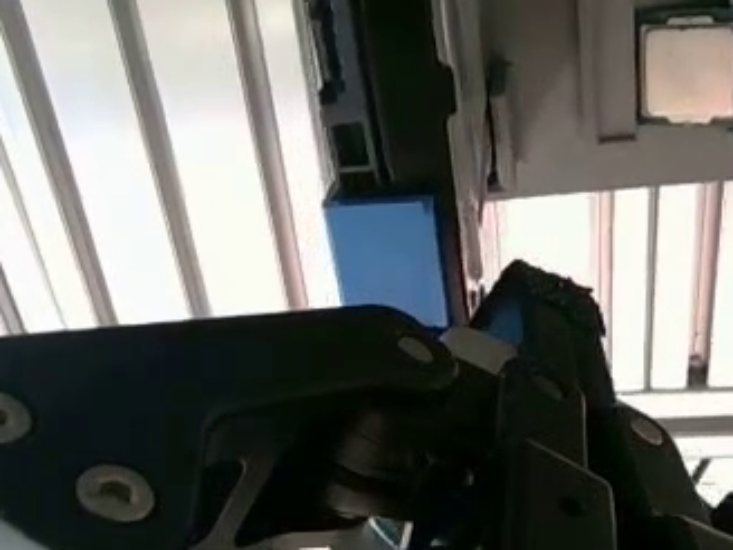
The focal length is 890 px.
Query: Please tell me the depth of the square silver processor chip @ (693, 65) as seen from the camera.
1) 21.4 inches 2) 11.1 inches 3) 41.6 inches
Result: 2
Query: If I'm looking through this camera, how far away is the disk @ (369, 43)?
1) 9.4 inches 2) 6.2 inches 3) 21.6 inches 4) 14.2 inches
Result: 2
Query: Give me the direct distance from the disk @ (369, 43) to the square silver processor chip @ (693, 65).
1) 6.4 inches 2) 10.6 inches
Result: 1
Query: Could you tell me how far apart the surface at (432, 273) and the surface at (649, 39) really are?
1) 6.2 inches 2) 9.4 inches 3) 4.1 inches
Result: 1
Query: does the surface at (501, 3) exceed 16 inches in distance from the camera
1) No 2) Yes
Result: 1
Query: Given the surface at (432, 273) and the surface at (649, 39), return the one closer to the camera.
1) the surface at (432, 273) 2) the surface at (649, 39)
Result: 1
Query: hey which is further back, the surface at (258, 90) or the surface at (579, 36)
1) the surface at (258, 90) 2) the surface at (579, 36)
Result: 1
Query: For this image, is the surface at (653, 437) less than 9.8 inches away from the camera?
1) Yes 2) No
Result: 1
